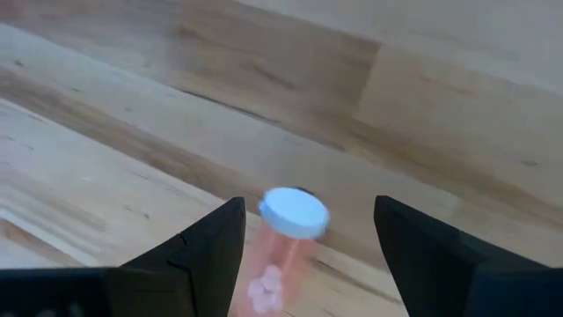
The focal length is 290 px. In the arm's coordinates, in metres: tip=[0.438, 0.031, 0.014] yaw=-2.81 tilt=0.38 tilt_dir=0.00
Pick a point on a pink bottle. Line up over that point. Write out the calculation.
Pink bottle: at (294, 211)
Going straight down, the gripper lands at: (325, 192)
Error right in the picture: about -0.011 m
Error up in the picture: about -0.008 m
Picture right, in the arm's axes = (cos(yaw), sin(yaw)) = (cos(-2.81), sin(-2.81)) = (-0.946, -0.326)
Picture up, in the arm's axes = (-sin(yaw), cos(yaw)) = (0.326, -0.946)
Move = error right * picture right + error up * picture up = -0.011 * (-0.946, -0.326) + (-0.008) * (0.326, -0.946) = (0.008, 0.011) m
Goal = tip + move = (0.438, 0.031) + (0.008, 0.011) = (0.446, 0.042) m
Distance to move = sqrt(0.008^2 + 0.011^2) = 0.014 m
Lined up to begin with (within 0.02 m)? 0.014 < 0.02, so yes
